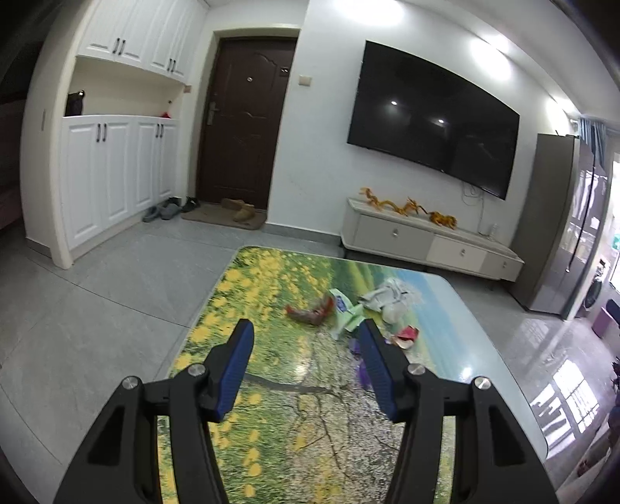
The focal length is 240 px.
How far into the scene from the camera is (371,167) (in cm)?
165.1

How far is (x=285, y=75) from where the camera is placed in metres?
1.836

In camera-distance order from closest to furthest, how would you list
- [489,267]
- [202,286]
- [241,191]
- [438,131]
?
1. [202,286]
2. [438,131]
3. [489,267]
4. [241,191]

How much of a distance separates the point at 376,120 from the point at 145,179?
193.5 centimetres

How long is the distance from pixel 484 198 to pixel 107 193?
10.093ft

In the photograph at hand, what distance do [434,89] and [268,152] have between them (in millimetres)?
1661

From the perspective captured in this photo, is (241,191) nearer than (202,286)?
No

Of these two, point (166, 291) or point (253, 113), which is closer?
point (166, 291)

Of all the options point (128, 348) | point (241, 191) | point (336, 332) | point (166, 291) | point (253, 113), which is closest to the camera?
point (336, 332)

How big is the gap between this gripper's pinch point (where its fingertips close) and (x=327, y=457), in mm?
180

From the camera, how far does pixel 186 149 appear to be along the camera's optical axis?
1.996 metres

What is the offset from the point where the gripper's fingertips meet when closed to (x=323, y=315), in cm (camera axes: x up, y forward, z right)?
(-5.2, 24.8, 2.7)

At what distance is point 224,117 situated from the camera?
81.15 inches

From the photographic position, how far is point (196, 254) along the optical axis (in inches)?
56.45

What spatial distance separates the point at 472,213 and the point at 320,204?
4.563ft

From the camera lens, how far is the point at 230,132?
83.82 inches

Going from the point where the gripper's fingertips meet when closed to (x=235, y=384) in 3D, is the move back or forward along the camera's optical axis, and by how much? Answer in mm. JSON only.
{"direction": "back", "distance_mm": 49}

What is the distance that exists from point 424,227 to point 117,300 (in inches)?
76.27

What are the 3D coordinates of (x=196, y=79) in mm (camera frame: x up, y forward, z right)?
(1814, 1665, -1102)

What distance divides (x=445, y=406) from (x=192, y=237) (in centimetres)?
183.0

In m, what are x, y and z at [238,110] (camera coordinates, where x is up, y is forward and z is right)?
(1.557, 2.024, -0.702)

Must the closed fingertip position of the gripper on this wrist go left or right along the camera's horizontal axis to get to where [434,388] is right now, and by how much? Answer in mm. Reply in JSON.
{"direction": "right", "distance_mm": 43}

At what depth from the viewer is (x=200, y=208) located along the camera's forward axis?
221.1 cm

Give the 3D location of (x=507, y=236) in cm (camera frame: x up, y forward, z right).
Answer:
(25.5, 179.6, 207.1)

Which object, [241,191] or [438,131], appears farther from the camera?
[241,191]

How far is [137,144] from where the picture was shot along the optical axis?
1373 mm

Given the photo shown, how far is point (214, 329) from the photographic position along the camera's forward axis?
330mm
